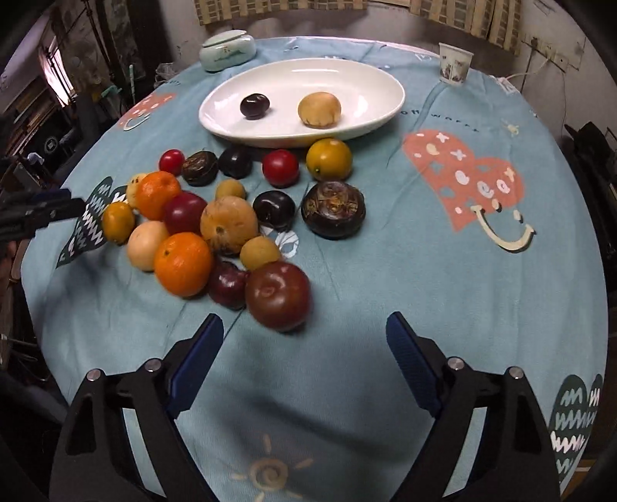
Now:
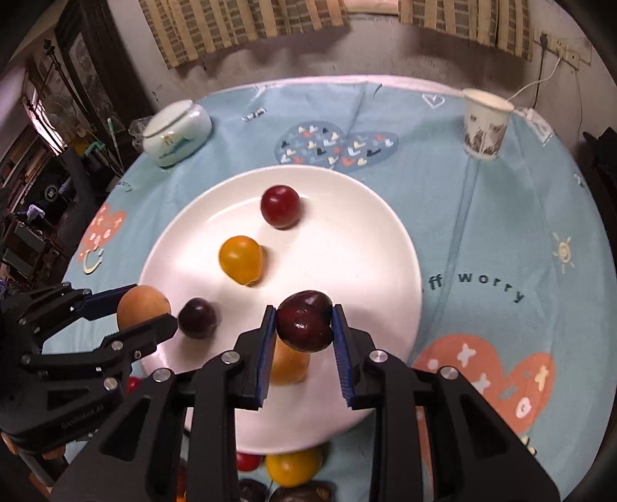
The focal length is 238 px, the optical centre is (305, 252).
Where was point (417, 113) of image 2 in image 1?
[409, 59]
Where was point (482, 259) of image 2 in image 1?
[448, 113]
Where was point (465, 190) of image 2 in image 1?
[436, 89]
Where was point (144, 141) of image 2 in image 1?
[202, 50]
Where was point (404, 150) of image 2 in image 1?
[397, 70]
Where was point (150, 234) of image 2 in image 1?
[205, 95]
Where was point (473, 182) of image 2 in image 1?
[442, 89]
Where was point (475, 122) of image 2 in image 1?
[445, 60]
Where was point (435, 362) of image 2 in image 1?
[421, 134]
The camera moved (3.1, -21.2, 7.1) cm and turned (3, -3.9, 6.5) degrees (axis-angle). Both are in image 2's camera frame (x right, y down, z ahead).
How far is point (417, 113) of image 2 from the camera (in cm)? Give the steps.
In image 1: (409, 59)
Lens distortion: too large to triangulate
Depth by eye ~ 28.9 cm
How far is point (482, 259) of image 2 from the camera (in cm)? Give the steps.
In image 1: (448, 113)
Lens distortion: too large to triangulate
Depth by eye ~ 17.2 cm
